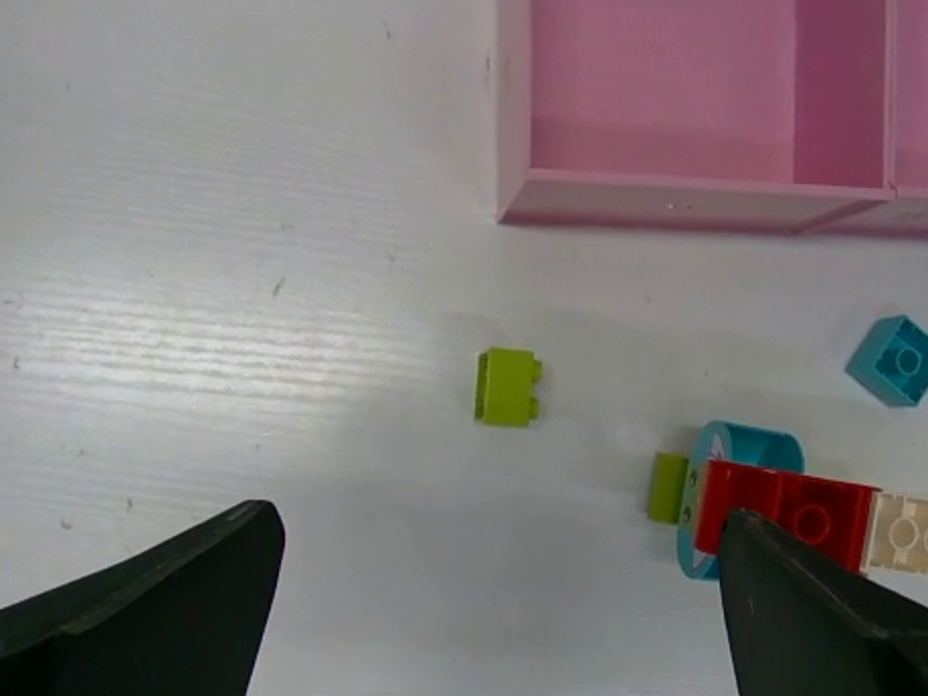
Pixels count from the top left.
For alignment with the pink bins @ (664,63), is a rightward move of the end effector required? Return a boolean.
True
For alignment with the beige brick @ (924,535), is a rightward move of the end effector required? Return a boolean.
True
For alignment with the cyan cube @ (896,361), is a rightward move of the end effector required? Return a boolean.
True
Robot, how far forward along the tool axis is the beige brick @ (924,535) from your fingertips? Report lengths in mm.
Counting only the direction the gripper points, the beige brick @ (924,535) is ahead of the jaw tips by 88 mm.
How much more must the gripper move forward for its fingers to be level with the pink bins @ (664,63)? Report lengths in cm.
Along the gripper's pointing direction, the pink bins @ (664,63) lies ahead of the fingertips by 28.3 cm.
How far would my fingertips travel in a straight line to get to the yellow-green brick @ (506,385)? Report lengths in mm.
The gap from the gripper tips to the yellow-green brick @ (506,385) is around 184 mm.
